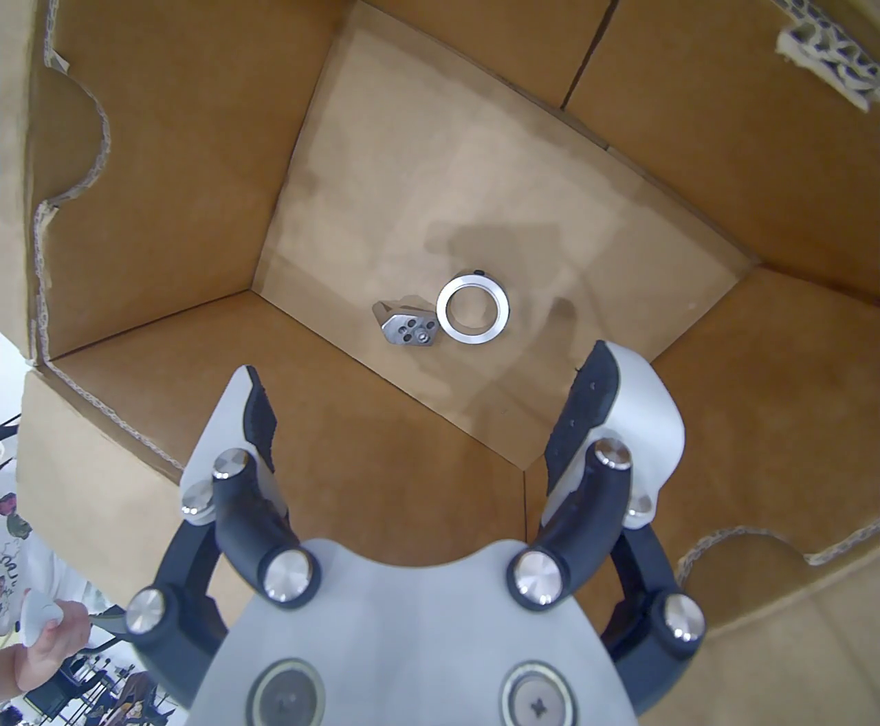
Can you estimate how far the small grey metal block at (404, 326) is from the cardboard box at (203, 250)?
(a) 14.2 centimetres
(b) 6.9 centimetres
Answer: (a)
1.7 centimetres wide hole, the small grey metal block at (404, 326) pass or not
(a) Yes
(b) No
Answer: (b)
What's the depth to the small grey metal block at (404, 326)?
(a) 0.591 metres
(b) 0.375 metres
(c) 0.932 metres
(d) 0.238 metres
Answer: (d)
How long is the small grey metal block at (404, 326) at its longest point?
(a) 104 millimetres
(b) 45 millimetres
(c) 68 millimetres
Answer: (b)
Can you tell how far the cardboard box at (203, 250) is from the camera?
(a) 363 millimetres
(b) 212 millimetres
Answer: (b)
